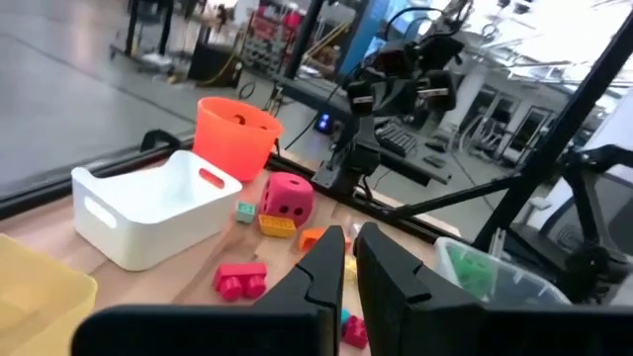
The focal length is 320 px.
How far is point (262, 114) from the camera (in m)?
0.739
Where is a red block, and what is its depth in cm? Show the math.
Position in the image: (238, 280)
Edges: (213, 283), (264, 281)
Size in the image = √((264 − 213)² + (283 − 281)²) = 51 px
Physical size ≈ 6.5 cm
Depth = focal length × physical size / size in the image = 320 × 6.5 / 51 = 40.8 cm
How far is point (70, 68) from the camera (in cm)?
339.7
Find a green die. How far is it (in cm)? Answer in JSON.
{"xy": [244, 213], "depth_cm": 55.9}
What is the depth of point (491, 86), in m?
4.517
